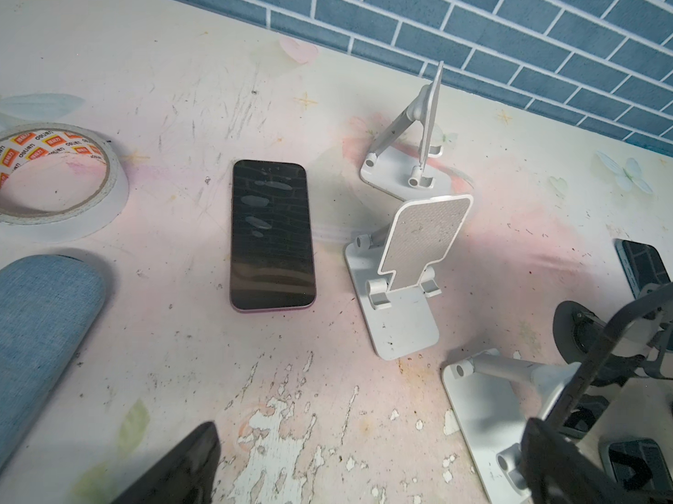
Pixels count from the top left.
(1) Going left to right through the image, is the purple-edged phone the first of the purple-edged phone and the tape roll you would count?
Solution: No.
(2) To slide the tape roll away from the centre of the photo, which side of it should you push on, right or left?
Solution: Right.
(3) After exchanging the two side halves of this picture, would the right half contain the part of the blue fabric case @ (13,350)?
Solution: Yes.
